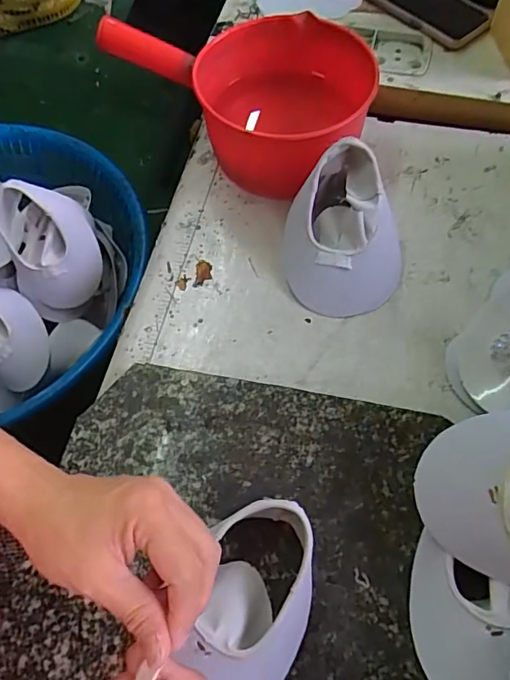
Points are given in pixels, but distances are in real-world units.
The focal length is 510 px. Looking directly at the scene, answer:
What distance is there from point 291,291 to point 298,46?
11.47 inches

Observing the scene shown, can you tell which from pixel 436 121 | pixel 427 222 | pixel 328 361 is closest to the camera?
pixel 328 361

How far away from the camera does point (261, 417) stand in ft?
1.46

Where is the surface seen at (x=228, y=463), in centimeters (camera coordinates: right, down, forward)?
(-2.2, 10.3, 42.8)

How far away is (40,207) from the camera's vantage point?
1.956ft

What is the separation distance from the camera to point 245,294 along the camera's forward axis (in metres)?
0.52

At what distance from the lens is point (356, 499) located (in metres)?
0.41

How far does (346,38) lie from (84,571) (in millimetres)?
579

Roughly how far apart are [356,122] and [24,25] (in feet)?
6.70

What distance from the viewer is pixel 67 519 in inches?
9.37

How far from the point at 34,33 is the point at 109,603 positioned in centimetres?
236.1

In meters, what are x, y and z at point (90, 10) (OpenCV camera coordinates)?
(-0.682, -1.365, 2.105)

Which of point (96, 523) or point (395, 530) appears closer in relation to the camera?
point (96, 523)

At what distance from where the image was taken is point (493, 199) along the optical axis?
1.873 ft

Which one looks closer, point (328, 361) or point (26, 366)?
point (328, 361)

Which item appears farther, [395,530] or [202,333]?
[202,333]

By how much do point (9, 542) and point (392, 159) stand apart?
56.2 cm

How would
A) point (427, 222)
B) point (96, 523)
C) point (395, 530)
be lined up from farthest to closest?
point (427, 222)
point (395, 530)
point (96, 523)

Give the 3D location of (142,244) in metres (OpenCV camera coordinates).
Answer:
(-0.163, -0.138, 0.737)

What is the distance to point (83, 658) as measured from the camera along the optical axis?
14.58 inches

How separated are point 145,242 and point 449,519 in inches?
22.01

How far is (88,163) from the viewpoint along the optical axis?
0.81 m

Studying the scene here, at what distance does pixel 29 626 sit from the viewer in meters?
0.38
